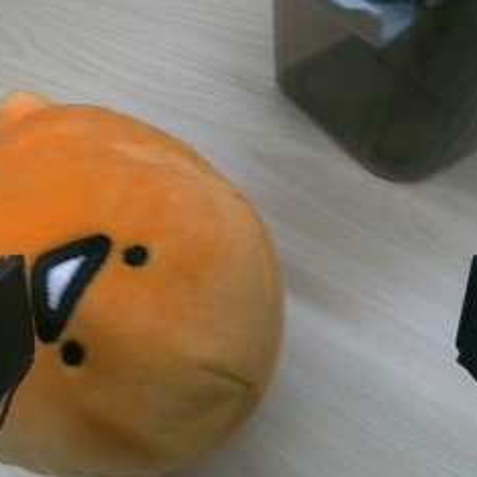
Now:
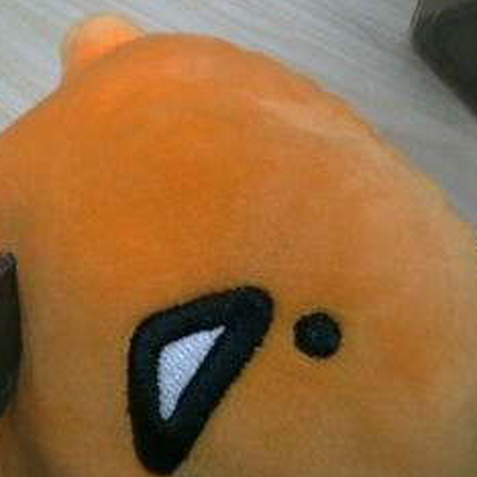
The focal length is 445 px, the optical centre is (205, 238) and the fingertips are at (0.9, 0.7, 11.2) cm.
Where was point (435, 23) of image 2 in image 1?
[296, 69]
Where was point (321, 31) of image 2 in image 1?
[207, 86]
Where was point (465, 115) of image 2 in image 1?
[322, 136]
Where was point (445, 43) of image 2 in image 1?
[304, 85]
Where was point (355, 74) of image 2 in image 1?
[234, 115]
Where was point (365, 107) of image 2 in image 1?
[242, 139]
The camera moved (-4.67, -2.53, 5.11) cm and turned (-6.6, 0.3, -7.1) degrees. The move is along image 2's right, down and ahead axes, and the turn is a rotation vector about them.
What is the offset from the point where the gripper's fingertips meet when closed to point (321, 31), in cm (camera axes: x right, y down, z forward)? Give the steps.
Same point in image 1: (207, 86)
Lens distortion: small
Corrected for the turn = (207, 86) rotated by (6.6, -0.3, 7.1) degrees = (228, 28)
Disparity in x = 228 - 321 = -93 px
Pixels from centre = 228 - 205 = 23 px
Depth = (focal length · move right - pixels from centre · move ahead) / disparity = (445 · (-4.67) - 23 · 5.11) / (-93) = (-2078.15 - 117.53) / (-93) = -2195.68 / (-93) = 23.6 cm
Right of the camera = (x - centre x) · depth / focal length = (321 - 205) · 23.6 / 445 = 6.2 cm
Down from the camera = (y - centre y) · depth / focal length = (31 - 238) · 23.6 / 445 = -11.0 cm
Offset = (right, down, depth) - fingertips = (6.2, -11.0, 23.6) - (0.9, 0.7, 11.2) = (5.3, -11.7, 12.4) cm
Would the fingertips close on that exact spot? no
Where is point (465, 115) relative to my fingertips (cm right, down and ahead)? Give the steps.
Same point in image 1: (322, 136)
Lens distortion: small
Corrected for the turn = (322, 136) rotated by (6.6, -0.3, 7.1) degrees = (339, 97)
Disparity in x = 339 - 465 = -126 px
Pixels from centre = 339 - 205 = 134 px
Depth = (focal length · move right - pixels from centre · move ahead) / disparity = (445 · (-4.67) - 134 · 5.11) / (-126) = (-2078.15 - 684.74) / (-126) = -2762.89 / (-126) = 21.9 cm
Right of the camera ≈ 13.0 cm
Down from the camera ≈ -6.1 cm
Offset = (right, down, depth) - fingertips = (13.0, -6.1, 21.9) - (0.9, 0.7, 11.2) = (12.1, -6.8, 10.7) cm
Would the fingertips close on that exact spot? no
